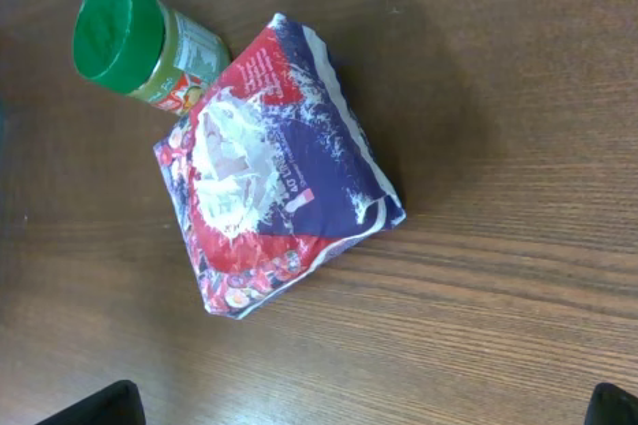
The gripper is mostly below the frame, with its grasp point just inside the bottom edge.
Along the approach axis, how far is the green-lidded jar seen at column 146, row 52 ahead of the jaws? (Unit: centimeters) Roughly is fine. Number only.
23
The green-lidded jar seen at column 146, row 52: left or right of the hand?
left
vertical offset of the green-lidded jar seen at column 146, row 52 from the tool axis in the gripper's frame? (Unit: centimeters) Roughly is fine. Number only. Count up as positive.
7
